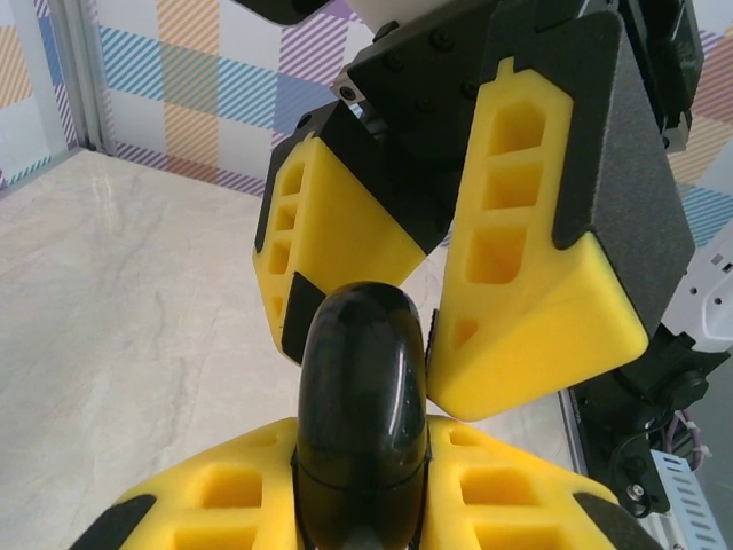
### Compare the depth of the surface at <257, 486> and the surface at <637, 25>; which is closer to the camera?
the surface at <257, 486>

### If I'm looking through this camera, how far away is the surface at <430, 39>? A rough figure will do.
about 11 cm

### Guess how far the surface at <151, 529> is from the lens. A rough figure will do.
about 5 cm

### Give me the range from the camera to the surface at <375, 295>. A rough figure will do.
about 7 cm

